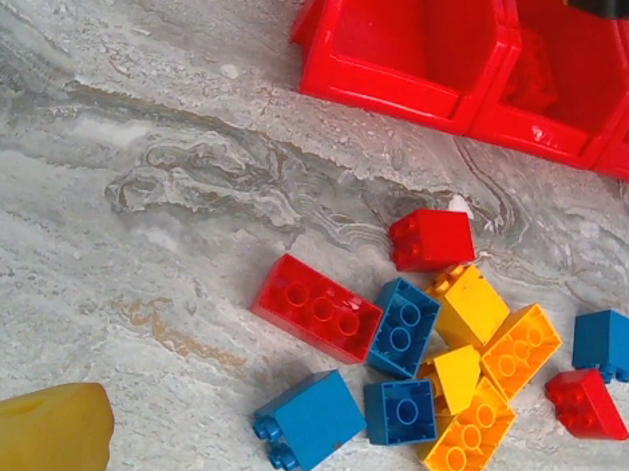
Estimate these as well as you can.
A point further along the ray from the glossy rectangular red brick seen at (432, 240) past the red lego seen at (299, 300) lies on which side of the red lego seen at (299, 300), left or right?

left

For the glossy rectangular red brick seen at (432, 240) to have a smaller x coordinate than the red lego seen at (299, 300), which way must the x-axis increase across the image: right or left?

left

